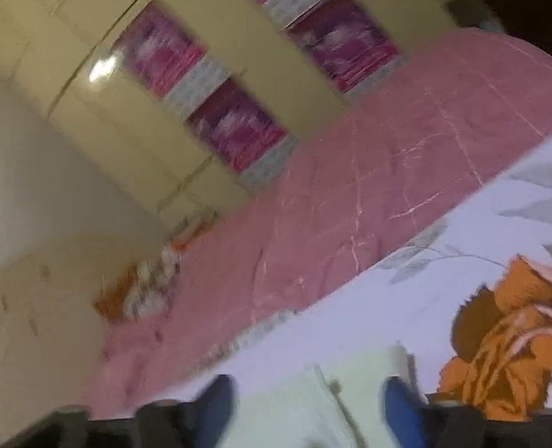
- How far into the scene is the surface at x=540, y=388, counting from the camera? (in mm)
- 112 mm
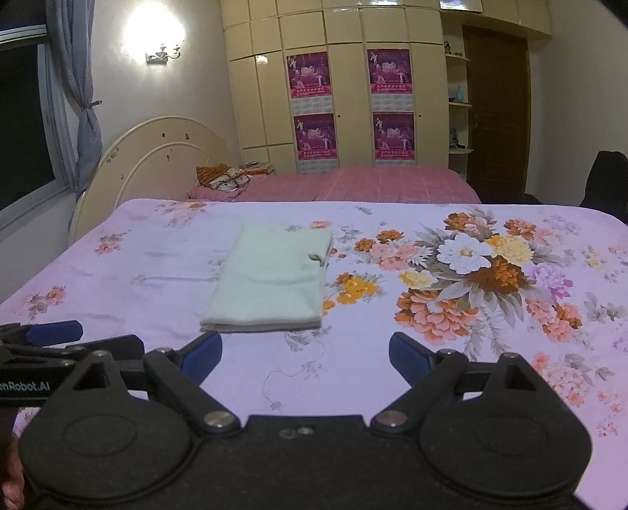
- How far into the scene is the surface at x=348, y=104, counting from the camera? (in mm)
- 2356 mm
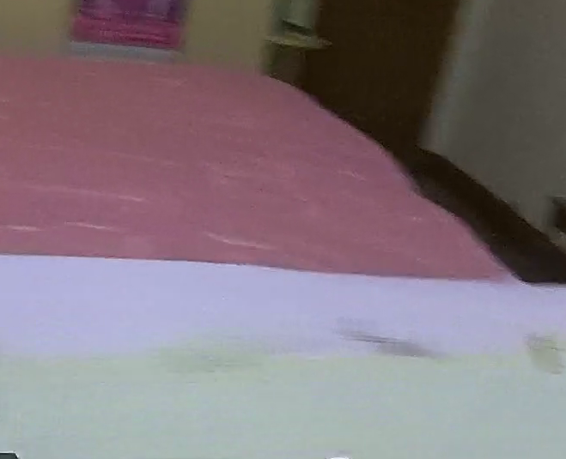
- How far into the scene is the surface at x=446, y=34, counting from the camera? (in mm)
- 3083 mm
